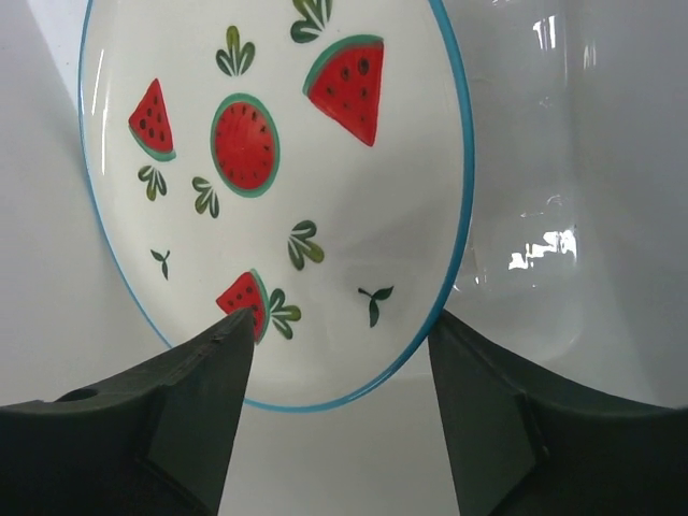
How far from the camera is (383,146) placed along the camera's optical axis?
0.425ft

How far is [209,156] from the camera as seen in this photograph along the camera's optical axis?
181 millimetres

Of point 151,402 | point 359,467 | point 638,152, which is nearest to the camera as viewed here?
point 151,402

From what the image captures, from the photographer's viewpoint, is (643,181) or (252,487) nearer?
(643,181)

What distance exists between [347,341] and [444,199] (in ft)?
0.22

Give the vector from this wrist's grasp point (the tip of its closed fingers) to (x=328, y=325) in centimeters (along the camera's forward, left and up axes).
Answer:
(1.5, 0.5, -0.5)

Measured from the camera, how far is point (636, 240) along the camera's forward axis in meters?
0.18

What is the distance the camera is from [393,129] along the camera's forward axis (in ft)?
0.41

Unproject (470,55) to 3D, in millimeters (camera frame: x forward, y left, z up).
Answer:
(166, -50, 82)

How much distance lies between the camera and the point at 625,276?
0.19 metres

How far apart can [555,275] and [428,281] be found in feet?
0.33

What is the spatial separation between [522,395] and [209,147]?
15.7 centimetres

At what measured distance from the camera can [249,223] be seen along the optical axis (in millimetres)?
176

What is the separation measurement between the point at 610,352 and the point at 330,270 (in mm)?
150

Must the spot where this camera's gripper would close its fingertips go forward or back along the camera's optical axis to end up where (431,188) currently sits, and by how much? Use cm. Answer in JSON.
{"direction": "back", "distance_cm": 2.6}

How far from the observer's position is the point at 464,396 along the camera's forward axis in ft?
0.34

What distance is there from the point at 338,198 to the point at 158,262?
0.12 metres

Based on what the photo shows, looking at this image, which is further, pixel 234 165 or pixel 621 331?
pixel 621 331

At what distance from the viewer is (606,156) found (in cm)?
17.4

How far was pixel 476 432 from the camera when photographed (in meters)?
0.10

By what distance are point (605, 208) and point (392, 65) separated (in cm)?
12.3

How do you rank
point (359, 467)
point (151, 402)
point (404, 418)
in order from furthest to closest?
point (359, 467)
point (404, 418)
point (151, 402)

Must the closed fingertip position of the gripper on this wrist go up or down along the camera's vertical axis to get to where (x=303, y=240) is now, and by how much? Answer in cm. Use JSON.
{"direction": "up", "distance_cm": 2.8}

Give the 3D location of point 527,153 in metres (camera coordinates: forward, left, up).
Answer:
(0.178, -0.078, 0.047)

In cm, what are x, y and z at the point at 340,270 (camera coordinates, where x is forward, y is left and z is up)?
(15.4, 0.2, -0.3)

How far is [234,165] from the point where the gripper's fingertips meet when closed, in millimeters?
77

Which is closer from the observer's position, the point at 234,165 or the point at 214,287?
the point at 234,165
